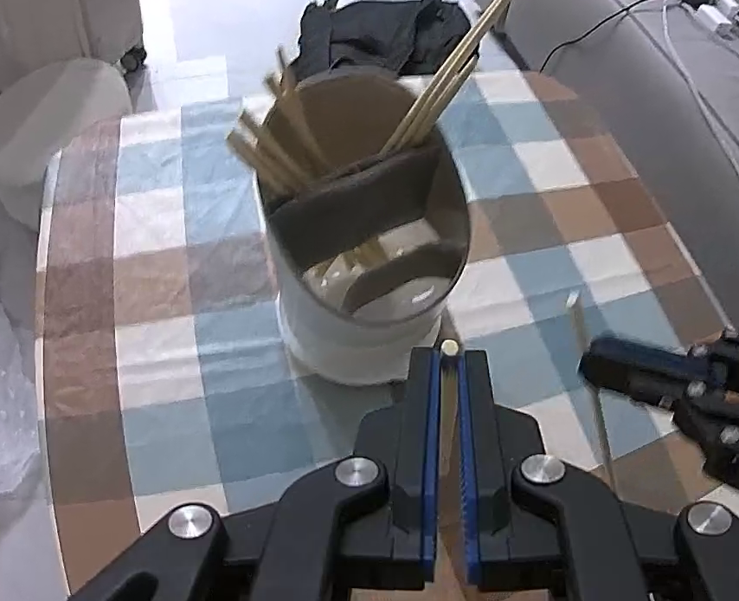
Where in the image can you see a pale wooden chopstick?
[447,352]

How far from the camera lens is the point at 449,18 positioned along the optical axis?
3.337 ft

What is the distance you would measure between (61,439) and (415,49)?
3.115ft

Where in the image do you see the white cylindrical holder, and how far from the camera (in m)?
[360,234], 0.311 m

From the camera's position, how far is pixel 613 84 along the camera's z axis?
787mm

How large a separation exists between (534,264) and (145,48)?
1051 mm

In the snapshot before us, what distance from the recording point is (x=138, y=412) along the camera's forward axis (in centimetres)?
34.6

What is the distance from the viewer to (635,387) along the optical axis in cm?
19.2

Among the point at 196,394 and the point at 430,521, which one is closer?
the point at 430,521

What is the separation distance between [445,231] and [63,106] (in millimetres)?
690

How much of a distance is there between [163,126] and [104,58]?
0.600 meters

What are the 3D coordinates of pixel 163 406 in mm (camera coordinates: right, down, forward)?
(-145, 76, 350)

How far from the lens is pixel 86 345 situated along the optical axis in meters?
0.362

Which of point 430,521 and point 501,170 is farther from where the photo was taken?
point 501,170

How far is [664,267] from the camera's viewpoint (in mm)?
450

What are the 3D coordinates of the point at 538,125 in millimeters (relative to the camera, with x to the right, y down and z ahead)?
(179, -186, 527)

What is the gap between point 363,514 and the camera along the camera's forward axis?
3.12 inches

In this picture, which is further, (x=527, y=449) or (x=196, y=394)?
(x=196, y=394)

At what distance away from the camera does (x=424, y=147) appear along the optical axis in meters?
0.290
